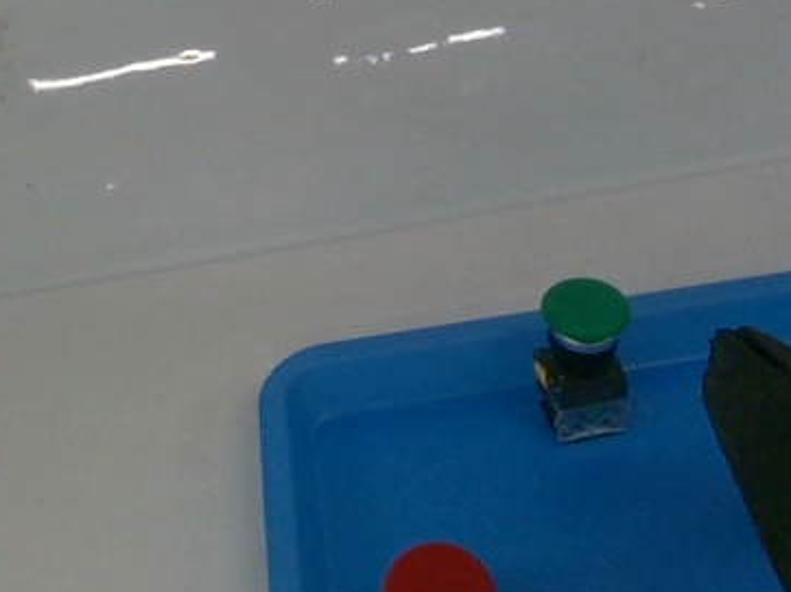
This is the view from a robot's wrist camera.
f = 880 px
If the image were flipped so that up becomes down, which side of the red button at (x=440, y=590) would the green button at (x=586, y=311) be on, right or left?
right
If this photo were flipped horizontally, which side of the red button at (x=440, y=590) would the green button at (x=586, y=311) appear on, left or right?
left
